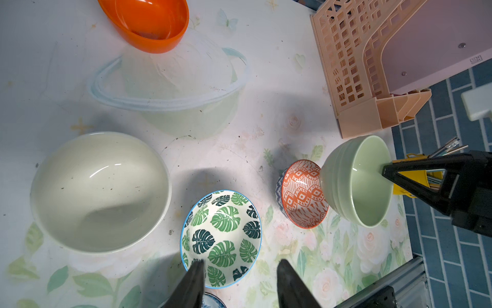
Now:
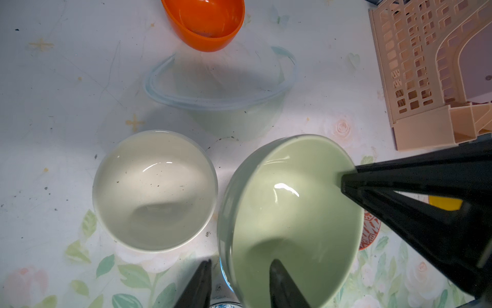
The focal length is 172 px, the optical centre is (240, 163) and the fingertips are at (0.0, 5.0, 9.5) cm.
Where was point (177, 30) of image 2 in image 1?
[121, 32]
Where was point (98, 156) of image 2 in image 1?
[39, 165]
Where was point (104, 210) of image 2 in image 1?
[46, 219]
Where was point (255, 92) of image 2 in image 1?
[209, 91]
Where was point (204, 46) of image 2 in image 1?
[152, 47]
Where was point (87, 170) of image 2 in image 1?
[27, 180]
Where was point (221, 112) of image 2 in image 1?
[176, 112]
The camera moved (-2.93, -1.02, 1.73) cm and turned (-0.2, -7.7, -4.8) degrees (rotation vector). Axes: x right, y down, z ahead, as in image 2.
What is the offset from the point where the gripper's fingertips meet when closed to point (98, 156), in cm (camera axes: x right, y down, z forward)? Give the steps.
Same point in image 1: (39, 165)
Lens distortion: small
With the camera's turn undone = (39, 165) rotated by (0.2, 7.7, 4.8) degrees = (87, 150)
Parallax in x = 87 - 98 = -11 px
Pixels from centre = 87 - 240 = -153 px
Depth = (focal length × move right - pixels from centre × move ahead) / parallax = (172 × (-2.93) - (-153) × 1.73) / (-11) = (-503.96 - (-264.69)) / (-11) = -239.27 / (-11) = 21.8 cm
Right of the camera = (x - centre x) × depth / focal length = (98 - 240) × 21.8 / 172 = -18.0 cm
Down from the camera = (y - centre y) × depth / focal length = (156 - 163) × 21.8 / 172 = -0.9 cm
From the fingertips = (right, down, depth) - fingertips = (-18.0, -0.9, 21.8) - (0.0, 5.0, 9.5) = (-18.0, -5.9, 12.3) cm
Would closing now pinch that exact spot? no
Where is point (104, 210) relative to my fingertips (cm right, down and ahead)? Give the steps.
Same point in image 1: (46, 219)
Lens distortion: small
With the camera's turn undone = (46, 219) rotated by (0.2, 7.7, 4.8) degrees = (89, 198)
Parallax in x = 89 - 104 = -15 px
Pixels from centre = 89 - 240 = -151 px
Depth = (focal length × move right - pixels from centre × move ahead) / parallax = (172 × (-2.93) - (-151) × 1.73) / (-15) = (-503.96 - (-261.23)) / (-15) = -242.73 / (-15) = 16.2 cm
Right of the camera ≈ -12.8 cm
Down from the camera ≈ 4.1 cm
From the fingertips = (right, down, depth) - fingertips = (-12.8, 4.1, 16.2) - (0.0, 5.0, 9.5) = (-12.8, -0.9, 6.7) cm
Would closing now pinch that exact spot? no
